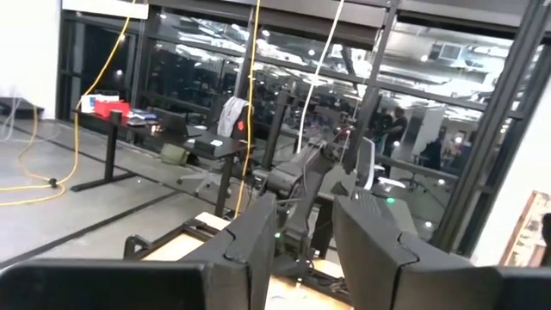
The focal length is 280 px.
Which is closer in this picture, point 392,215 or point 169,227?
point 392,215

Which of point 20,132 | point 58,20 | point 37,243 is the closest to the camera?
point 37,243

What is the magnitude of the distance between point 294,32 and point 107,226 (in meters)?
2.88

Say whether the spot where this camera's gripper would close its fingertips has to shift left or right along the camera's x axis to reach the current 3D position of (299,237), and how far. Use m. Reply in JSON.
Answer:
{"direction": "right", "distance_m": 0.050}

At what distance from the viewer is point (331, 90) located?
137.16 inches

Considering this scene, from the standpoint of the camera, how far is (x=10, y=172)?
2690 millimetres

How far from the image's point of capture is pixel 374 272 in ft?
0.23

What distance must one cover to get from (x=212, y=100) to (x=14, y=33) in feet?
9.61

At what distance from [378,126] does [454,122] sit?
0.86 m

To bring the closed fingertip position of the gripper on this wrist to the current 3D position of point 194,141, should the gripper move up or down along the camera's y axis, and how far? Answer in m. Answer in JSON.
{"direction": "up", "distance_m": 0.156}

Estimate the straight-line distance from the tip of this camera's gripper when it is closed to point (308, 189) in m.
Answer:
0.71

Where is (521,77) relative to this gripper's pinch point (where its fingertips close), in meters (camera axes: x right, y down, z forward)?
(0.509, -0.190, 0.479)

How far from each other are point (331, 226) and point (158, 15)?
3.85 meters

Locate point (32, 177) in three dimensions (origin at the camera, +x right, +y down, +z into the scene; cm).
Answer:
(-239.8, 19.5, 268.6)

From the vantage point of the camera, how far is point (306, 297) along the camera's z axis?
781 mm

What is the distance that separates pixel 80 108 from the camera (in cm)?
248.3

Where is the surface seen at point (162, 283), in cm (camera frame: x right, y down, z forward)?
(-1.5, 1.6, 3.6)

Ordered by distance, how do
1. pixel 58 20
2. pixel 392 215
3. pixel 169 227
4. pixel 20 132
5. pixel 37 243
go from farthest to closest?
pixel 58 20
pixel 20 132
pixel 169 227
pixel 37 243
pixel 392 215

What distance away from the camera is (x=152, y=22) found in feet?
12.48

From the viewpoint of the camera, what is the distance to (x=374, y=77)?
131.43 inches

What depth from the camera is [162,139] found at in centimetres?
232.0

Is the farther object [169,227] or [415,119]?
[415,119]

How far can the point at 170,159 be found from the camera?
3780mm

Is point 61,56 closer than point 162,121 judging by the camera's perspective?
No

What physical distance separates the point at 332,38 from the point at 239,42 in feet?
3.88

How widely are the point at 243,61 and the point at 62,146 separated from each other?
8.562 feet

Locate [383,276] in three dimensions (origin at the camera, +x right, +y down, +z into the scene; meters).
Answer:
(0.025, 0.028, 0.065)
